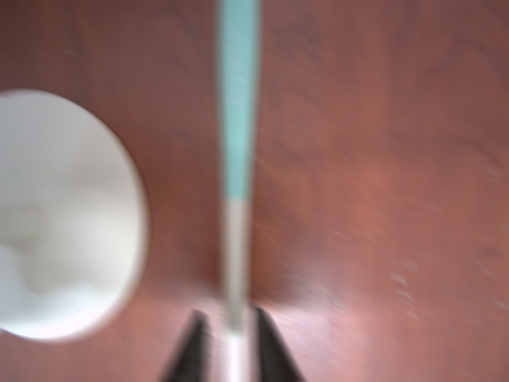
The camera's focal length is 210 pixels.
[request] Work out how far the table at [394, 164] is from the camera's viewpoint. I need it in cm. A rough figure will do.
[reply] 12 cm
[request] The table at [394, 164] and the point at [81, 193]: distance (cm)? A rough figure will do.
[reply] 17 cm
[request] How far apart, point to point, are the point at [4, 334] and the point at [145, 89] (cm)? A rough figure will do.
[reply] 18 cm
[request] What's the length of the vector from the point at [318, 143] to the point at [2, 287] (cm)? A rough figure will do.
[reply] 21 cm
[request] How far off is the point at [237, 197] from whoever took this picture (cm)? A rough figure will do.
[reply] 11 cm
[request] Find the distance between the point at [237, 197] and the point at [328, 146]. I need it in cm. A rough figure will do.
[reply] 5 cm
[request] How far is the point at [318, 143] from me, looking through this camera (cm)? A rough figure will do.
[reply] 12 cm
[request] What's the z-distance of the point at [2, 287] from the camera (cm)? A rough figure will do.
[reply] 12 cm
